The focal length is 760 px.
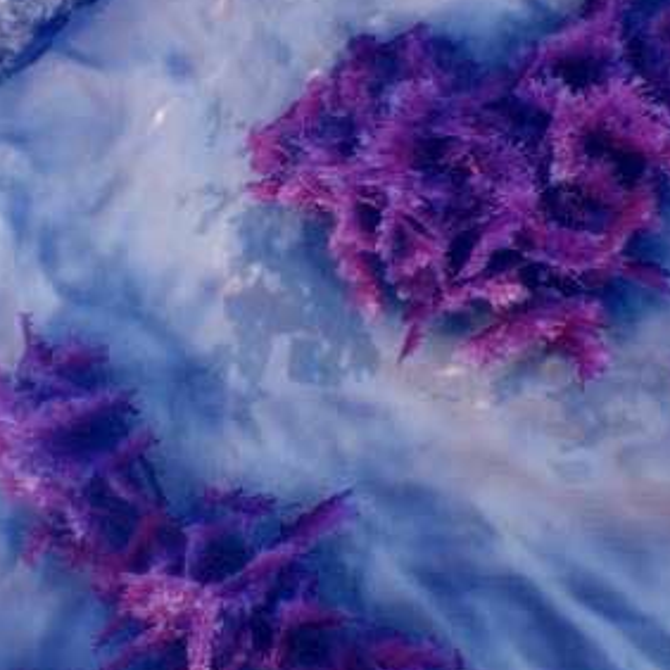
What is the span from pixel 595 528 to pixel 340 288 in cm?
175

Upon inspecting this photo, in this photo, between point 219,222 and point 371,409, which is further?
point 219,222

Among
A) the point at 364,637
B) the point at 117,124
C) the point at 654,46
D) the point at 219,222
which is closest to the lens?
the point at 654,46

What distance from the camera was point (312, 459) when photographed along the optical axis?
457cm

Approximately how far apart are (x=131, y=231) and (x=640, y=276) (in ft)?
10.8

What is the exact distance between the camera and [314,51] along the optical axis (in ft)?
16.0

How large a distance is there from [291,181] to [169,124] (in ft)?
4.88

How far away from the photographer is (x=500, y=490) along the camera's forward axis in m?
4.26

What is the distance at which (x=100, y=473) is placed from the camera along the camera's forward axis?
4.97 metres

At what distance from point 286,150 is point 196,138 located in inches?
38.8

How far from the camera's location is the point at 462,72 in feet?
14.4

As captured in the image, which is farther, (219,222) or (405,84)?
(219,222)

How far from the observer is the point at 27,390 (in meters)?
4.94

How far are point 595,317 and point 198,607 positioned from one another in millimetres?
2490

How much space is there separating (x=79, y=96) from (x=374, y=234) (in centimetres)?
321

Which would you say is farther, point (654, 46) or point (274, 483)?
point (274, 483)

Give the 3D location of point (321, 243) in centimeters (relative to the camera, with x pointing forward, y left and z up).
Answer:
(473, 9, 59)

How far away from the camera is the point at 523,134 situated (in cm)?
405

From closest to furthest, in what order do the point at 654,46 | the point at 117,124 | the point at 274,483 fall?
the point at 654,46 < the point at 274,483 < the point at 117,124

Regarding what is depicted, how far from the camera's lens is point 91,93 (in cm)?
579

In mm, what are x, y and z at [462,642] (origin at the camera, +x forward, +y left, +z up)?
(4213, -579, -1429)

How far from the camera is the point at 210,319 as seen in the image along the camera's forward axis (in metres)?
4.93

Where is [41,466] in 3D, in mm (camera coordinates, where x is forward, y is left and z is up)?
(4659, 1781, -762)
